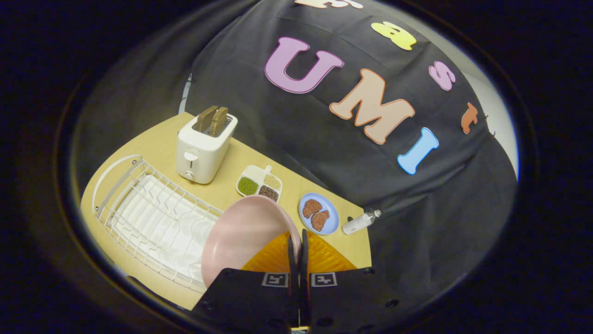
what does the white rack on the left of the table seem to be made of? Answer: it looks like it's made of white-coated metal wire.
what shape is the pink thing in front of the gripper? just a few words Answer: round, like a disc
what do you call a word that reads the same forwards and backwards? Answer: a palindrome
Is the distance from the camera to the white toaster near (204, 148) greater than the distance to the pink plate near (240, 236)? Answer yes or no. Answer: yes
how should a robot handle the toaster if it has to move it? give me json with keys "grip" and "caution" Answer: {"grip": "hold it firmly by both sides of the body", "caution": "check it's unplugged and cool, and keep it upright so the bread doesn't fall out"}
